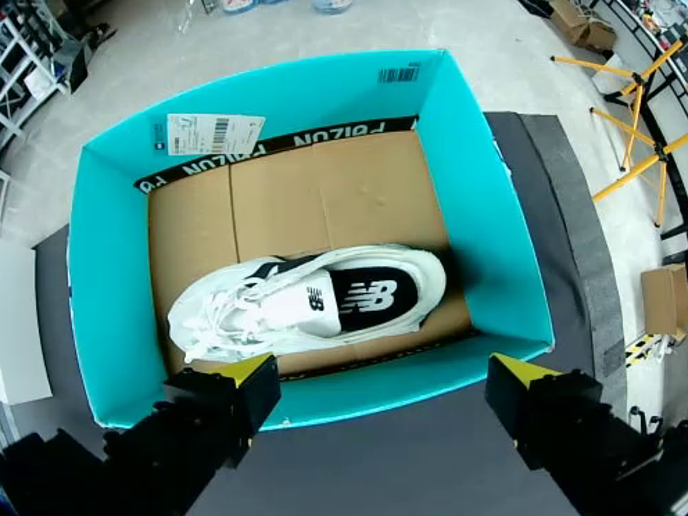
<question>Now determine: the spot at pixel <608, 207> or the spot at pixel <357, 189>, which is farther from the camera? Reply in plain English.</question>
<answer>From the camera's viewpoint, the farther of the spot at pixel <608, 207> and the spot at pixel <357, 189> is the spot at pixel <608, 207>.</answer>
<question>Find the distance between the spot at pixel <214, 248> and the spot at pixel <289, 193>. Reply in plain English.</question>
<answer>The Euclidean distance from the spot at pixel <214, 248> to the spot at pixel <289, 193> measures 11.7 cm.</answer>
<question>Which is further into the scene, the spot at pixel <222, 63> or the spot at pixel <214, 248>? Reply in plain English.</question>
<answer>Between the spot at pixel <214, 248> and the spot at pixel <222, 63>, the one that lies farther from the camera is the spot at pixel <222, 63>.</answer>
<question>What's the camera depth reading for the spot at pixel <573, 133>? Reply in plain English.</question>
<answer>Looking through the camera, the spot at pixel <573, 133> is about 122.6 cm away.</answer>
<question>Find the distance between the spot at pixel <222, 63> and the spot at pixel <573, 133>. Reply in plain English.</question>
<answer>Measured point to point, the spot at pixel <222, 63> and the spot at pixel <573, 133> are 215.4 cm apart.</answer>
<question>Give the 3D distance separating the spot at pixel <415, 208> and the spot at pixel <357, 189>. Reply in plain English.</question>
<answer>The spot at pixel <415, 208> and the spot at pixel <357, 189> are 7.5 cm apart.</answer>
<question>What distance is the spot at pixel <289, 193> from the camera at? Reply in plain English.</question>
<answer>Measured from the camera, the spot at pixel <289, 193> is 35.0 cm away.</answer>
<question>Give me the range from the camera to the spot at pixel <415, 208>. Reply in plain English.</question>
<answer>The spot at pixel <415, 208> sits 34.2 cm from the camera.</answer>
